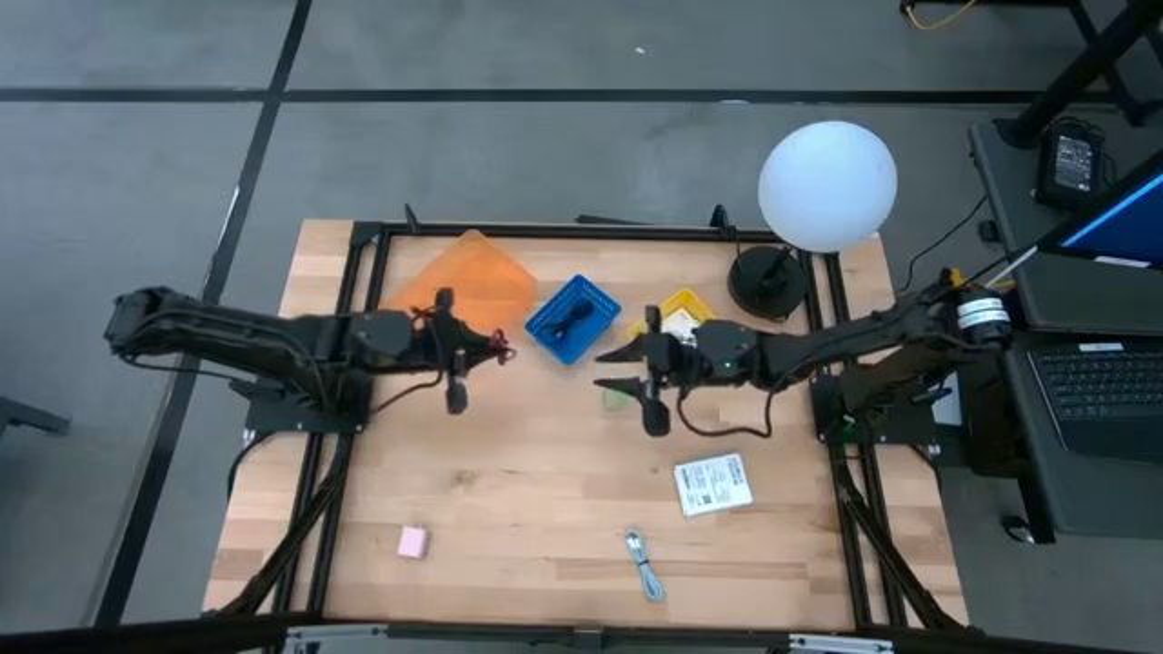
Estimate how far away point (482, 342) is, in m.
0.86
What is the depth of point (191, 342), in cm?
80.1
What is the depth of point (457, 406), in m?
0.79
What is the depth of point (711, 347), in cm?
73.9
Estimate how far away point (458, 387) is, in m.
0.80
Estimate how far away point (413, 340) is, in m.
0.80
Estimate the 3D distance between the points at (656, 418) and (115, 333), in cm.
71.2
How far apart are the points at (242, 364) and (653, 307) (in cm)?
60.7
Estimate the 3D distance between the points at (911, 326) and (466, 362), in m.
0.57
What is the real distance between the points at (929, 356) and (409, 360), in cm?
69.8
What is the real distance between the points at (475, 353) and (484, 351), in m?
0.02
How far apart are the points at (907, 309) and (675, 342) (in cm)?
28.5
